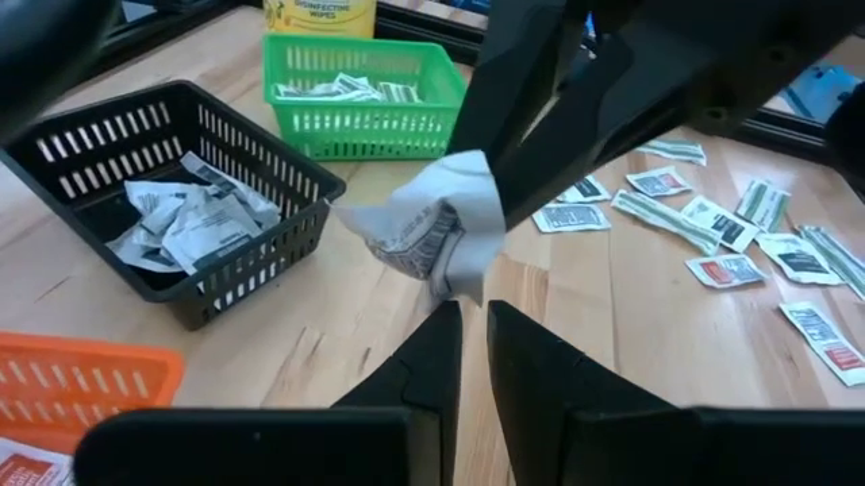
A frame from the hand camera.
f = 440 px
claw alignment to the crumpled white packet at pixel (439,222) = 0.4 inches to the left, then 1.2 inches up
